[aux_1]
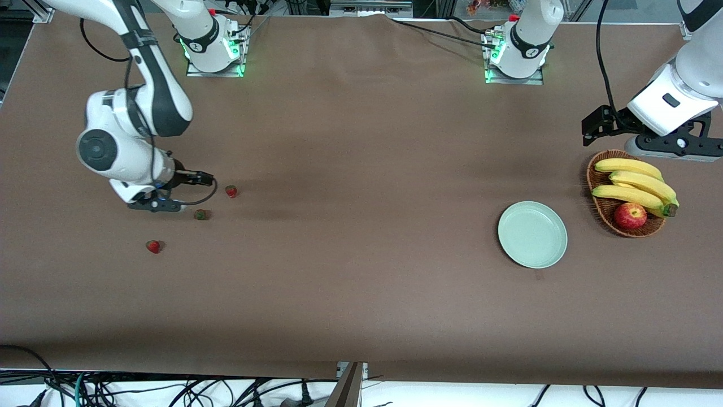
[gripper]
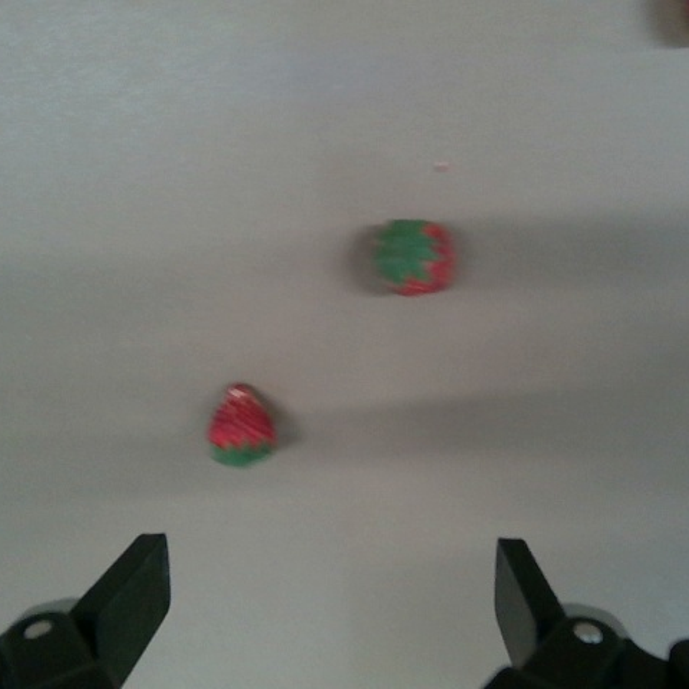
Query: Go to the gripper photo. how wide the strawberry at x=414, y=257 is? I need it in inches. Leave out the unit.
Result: 1.3
